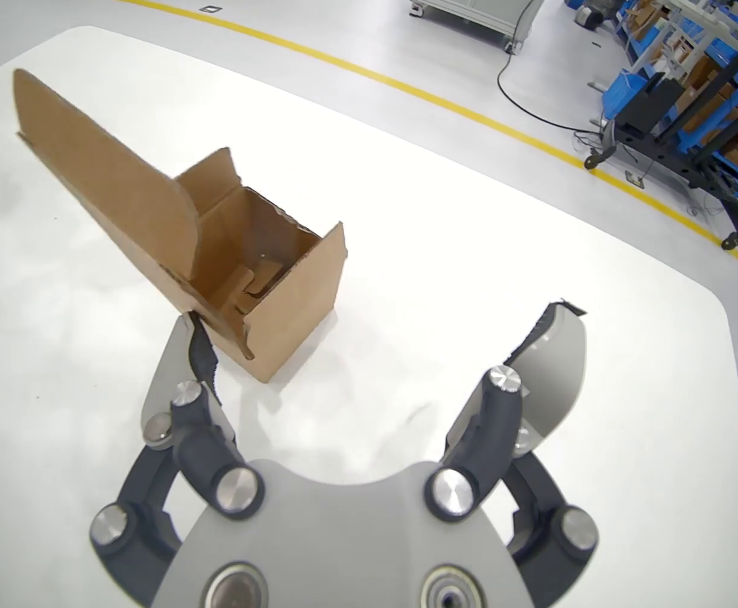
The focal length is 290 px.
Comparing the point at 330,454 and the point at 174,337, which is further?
the point at 330,454

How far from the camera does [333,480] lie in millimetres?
194

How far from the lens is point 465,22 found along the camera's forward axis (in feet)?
7.44

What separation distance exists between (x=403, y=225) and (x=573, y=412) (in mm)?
232

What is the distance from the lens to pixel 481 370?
0.811 feet

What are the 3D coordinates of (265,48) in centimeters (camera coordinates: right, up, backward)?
(-59.1, 145.1, -147.9)

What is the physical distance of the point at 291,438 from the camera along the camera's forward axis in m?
0.20

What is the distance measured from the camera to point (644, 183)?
5.441ft

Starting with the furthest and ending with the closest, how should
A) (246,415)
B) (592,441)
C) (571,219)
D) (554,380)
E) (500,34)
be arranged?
(500,34), (571,219), (592,441), (246,415), (554,380)

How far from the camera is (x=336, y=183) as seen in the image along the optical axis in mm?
304

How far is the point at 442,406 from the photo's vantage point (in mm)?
229

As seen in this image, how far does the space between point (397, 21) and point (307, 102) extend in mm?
2528

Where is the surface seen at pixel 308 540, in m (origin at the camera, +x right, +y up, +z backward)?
(-0.012, -0.044, -0.052)

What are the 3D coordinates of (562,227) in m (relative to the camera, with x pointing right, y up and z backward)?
(0.232, 0.091, -0.340)

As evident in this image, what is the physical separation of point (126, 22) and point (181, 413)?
7.976 feet

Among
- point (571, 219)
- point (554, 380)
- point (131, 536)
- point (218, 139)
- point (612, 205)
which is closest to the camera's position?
point (131, 536)

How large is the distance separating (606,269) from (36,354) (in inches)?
21.46

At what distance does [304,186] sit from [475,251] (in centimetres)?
19.2

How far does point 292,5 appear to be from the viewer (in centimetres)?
178.6

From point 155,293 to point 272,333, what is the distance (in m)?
0.14

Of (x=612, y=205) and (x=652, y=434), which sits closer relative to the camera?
(x=652, y=434)

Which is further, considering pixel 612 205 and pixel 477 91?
pixel 477 91

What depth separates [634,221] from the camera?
1.45 meters
